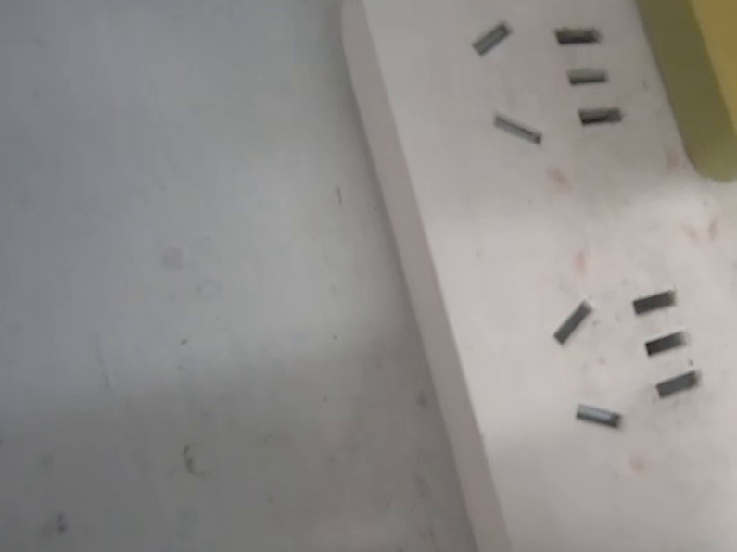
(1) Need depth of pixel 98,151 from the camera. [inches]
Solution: Its depth is about 4.6in.
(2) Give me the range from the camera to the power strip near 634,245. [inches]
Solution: 3.6in, roughly.
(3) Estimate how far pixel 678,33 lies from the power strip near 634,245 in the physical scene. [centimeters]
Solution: Looks like 3.4cm.
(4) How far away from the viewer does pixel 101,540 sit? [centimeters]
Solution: Roughly 10.3cm.
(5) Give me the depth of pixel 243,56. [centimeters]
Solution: 12.1cm or so.
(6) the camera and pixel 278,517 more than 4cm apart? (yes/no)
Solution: Yes
